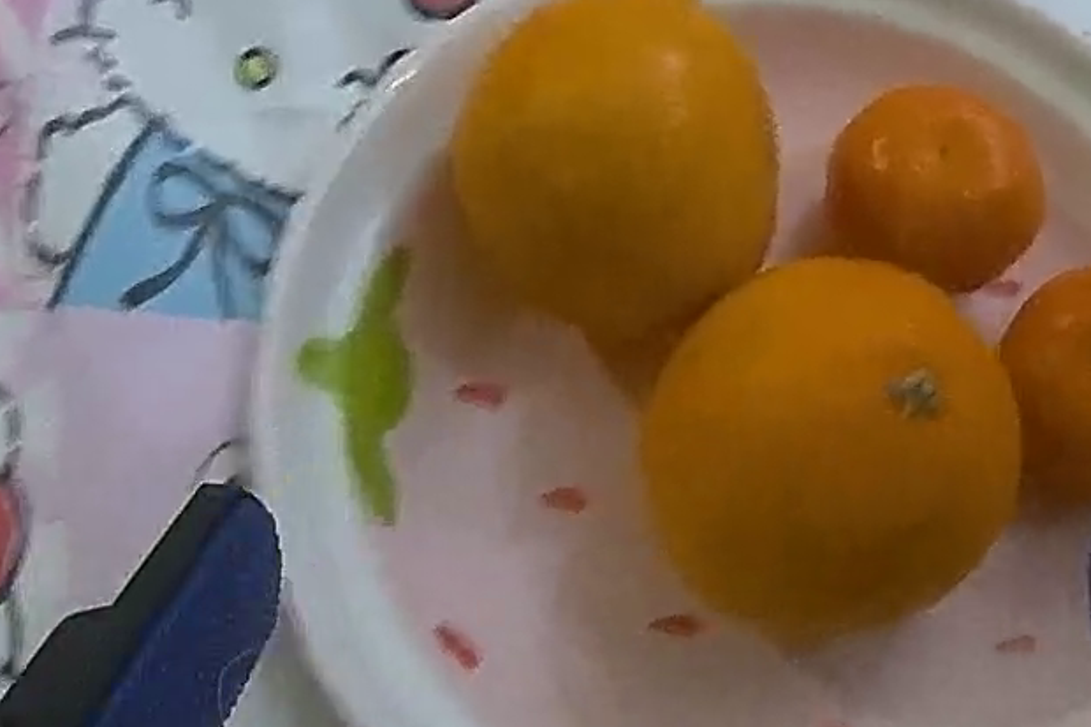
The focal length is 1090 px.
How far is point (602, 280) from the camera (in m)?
0.18
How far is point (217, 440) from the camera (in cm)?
17.5
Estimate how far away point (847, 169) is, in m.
0.21
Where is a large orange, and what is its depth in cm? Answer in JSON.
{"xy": [826, 447], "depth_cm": 15.3}
